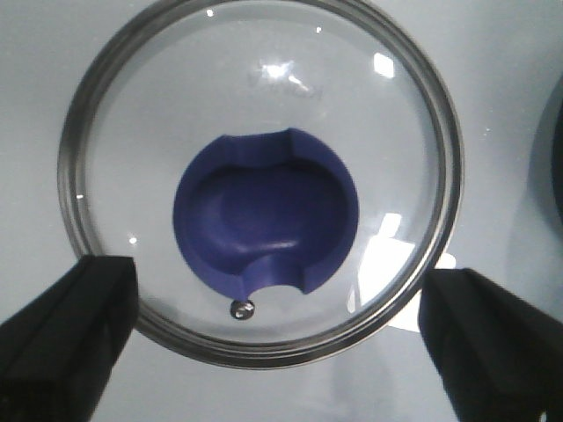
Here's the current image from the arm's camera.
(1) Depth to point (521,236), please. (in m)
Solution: 0.204 m.
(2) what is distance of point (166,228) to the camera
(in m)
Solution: 0.196 m.
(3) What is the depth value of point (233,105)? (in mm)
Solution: 187 mm.
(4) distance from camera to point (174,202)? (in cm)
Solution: 13.8 cm.
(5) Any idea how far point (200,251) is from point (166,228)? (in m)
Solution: 0.063 m.
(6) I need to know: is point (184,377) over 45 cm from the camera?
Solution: No.
